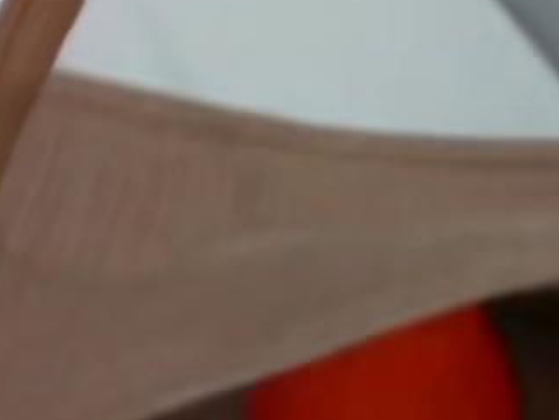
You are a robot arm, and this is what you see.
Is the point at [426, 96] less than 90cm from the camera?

yes

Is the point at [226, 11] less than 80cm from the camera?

yes

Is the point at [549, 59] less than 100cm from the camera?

yes

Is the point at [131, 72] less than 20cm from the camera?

no

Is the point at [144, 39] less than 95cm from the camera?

yes

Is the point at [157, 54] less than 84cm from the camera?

yes

